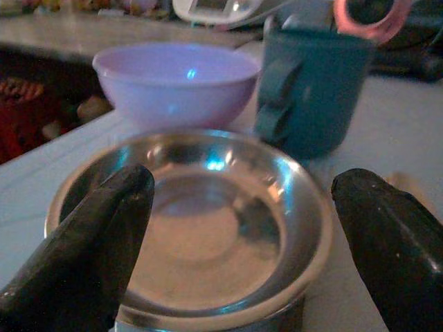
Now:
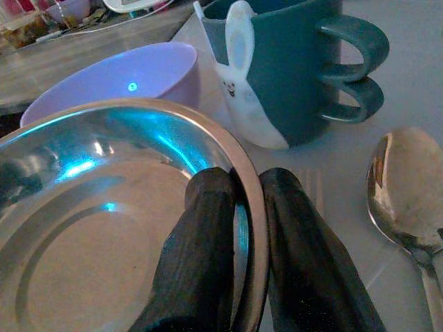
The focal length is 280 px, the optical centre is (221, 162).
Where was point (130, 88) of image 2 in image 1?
[191, 74]
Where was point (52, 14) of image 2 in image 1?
out of view
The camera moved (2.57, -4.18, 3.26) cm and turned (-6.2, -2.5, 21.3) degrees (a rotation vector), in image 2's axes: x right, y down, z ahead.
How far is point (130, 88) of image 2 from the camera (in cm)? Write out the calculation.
Match in image 1: (191, 74)
Lens distortion: small
Without the rotation = (191, 74) rotated by (6.2, 2.5, -21.3) degrees = (166, 56)
Shift in x = 166 - 130 = 36 px
Pixels from centre = 166 - 221 = -55 px
Depth = (focal length · move right - pixels from centre · move ahead) / shift = (280 · 2.57 - (-55) · 3.26) / 36 = (719.6 - (-179.3)) / 36 = 898.9 / 36 = 25.0 cm
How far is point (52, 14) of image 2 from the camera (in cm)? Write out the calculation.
Match in image 1: out of view, so can't triangulate
Estimated depth ≈ 84.2 cm
